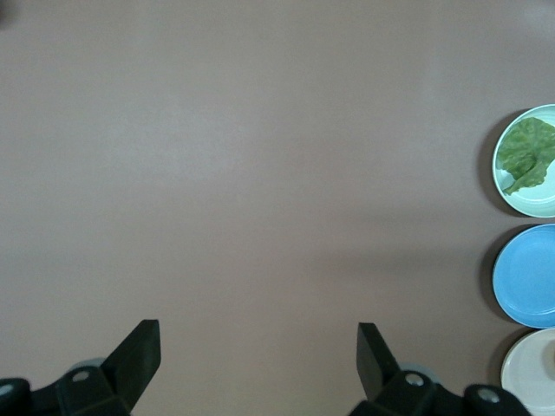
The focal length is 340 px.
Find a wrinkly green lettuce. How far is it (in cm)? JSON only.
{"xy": [526, 149], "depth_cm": 59.6}
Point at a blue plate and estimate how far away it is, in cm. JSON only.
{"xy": [525, 264], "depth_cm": 62.2}
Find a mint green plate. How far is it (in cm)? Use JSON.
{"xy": [534, 201], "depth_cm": 60.9}
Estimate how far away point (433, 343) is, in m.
0.649
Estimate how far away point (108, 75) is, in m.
0.605
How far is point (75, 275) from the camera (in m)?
0.645
